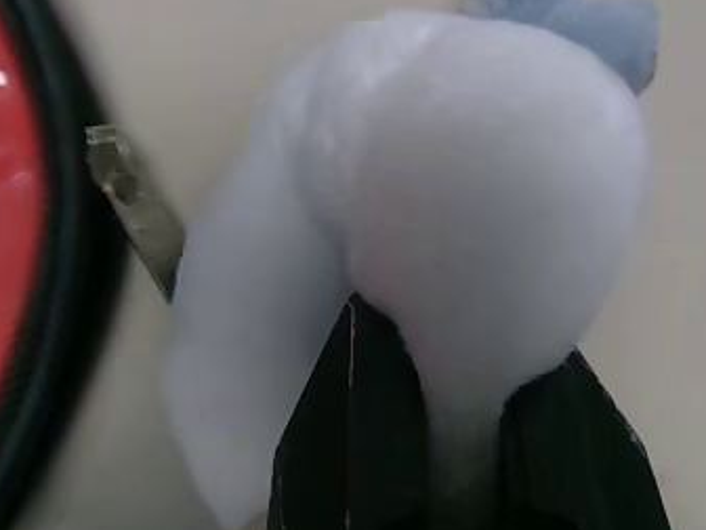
- What's the range from the camera to the white fuzzy blob located at (488, 154)? A rough figure will do.
- 107 mm
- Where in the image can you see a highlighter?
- I don't see the highlighter anywhere in the frame.
